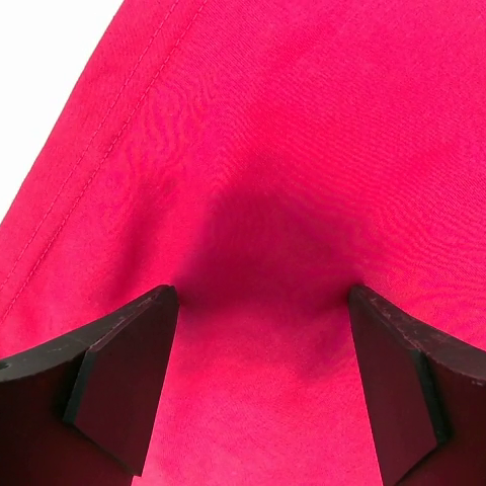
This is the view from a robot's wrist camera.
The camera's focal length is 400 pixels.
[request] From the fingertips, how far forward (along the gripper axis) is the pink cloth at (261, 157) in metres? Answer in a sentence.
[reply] The pink cloth lies ahead of the gripper tips, along the gripper axis, by 0.026 m.
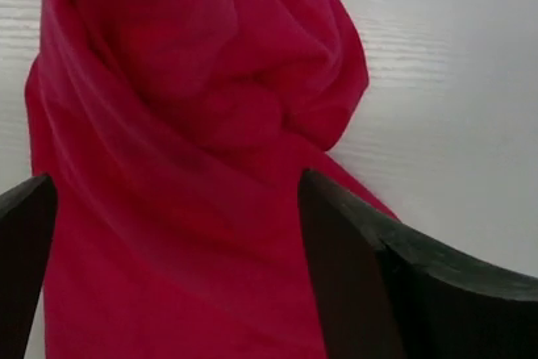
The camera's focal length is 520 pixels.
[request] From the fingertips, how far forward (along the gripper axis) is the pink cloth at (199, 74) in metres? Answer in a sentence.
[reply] The pink cloth lies ahead of the gripper tips, along the gripper axis, by 0.088 m.
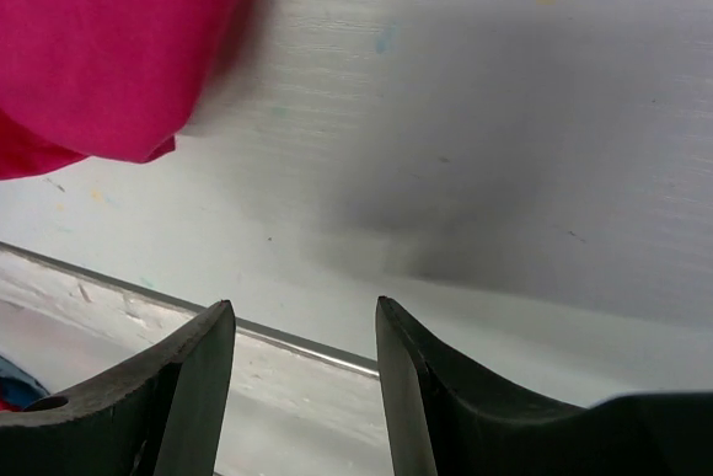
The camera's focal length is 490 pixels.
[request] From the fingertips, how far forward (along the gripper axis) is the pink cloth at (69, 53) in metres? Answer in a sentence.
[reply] The pink cloth at (69, 53) lies ahead of the gripper tips, along the gripper axis, by 0.033 m.
